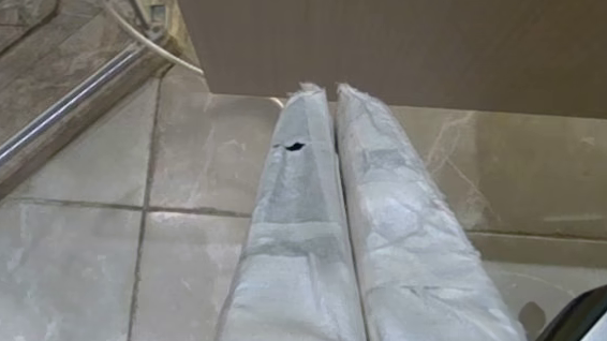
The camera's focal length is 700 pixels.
What's the z-distance of the spot at (550,272) from the camera? Reply in plain English.

About 69.0cm.

How far into the scene is the spot at (219,247), counting from the camera? Reply in plain English.

Close to 68.1cm.

From this vantage point, how far off is the spot at (590,68)? Reply in plain English.

That's 41.7cm.

